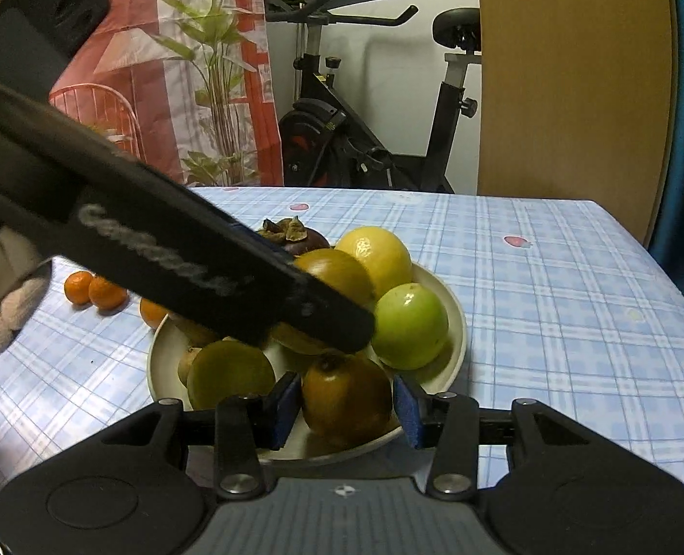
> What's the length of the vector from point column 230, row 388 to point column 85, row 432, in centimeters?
12.6 cm.
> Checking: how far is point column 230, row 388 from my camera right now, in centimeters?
15.5 cm.
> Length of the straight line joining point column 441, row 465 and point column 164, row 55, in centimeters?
121.7 cm.
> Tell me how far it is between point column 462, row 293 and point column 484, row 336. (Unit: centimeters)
5.3 cm.
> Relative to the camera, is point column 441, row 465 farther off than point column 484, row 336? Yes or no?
No.
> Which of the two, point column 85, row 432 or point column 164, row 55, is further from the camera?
Point column 164, row 55.
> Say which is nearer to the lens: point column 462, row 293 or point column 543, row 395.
Point column 543, row 395.
